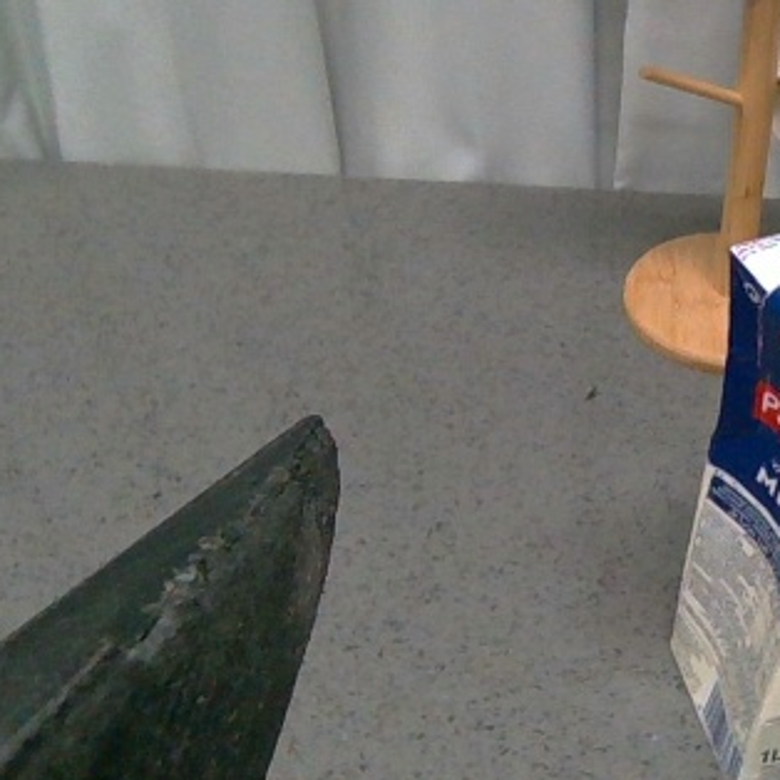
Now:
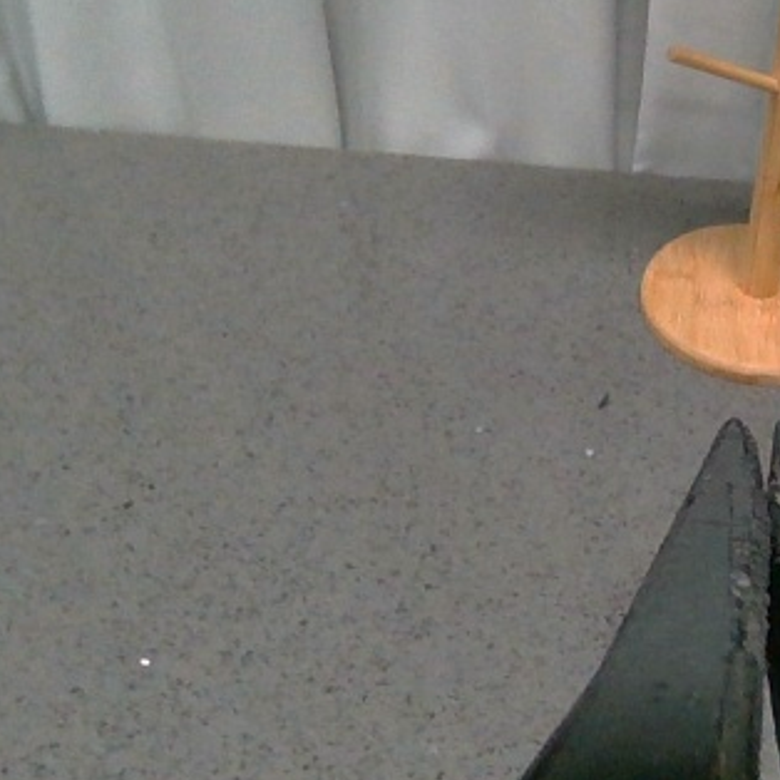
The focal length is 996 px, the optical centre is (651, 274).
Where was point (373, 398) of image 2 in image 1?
[379, 396]
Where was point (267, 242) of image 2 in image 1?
[274, 260]
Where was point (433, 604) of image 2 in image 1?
[440, 573]
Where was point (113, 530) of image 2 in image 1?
[144, 517]
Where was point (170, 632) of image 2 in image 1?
hidden
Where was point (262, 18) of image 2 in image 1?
[264, 54]
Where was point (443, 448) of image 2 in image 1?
[445, 438]
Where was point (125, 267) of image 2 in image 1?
[143, 286]
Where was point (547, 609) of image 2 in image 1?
[544, 574]
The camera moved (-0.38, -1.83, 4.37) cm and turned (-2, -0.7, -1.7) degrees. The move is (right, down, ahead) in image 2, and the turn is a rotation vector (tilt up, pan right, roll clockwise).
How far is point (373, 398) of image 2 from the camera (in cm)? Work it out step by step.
Match in image 1: (379, 396)
Lens distortion: small
Without the rotation = (379, 396) rotated by (2, 0.7, 1.7) degrees = (390, 353)
Parallax in y = 353 - 398 = -45 px
Pixels from centre = 353 - 274 = 79 px
Depth = (focal length * move down - pixels from centre * move ahead) / parallax = (996 * (-1.83) - 79 * 4.37) / (-45) = (-1822.68 - 345.23) / (-45) = -2167.91 / (-45) = 48.2 cm
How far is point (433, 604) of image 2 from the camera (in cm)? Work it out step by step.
Match in image 1: (440, 573)
Lens distortion: small
Without the rotation = (440, 573) rotated by (2, 0.7, 1.7) degrees = (447, 529)
Parallax in y = 529 - 604 = -75 px
Pixels from centre = 529 - 274 = 255 px
Depth = (focal length * move down - pixels from centre * move ahead) / parallax = (996 * (-1.83) - 255 * 4.37) / (-75) = (-1822.68 - 1114.35) / (-75) = -2937.03 / (-75) = 39.2 cm
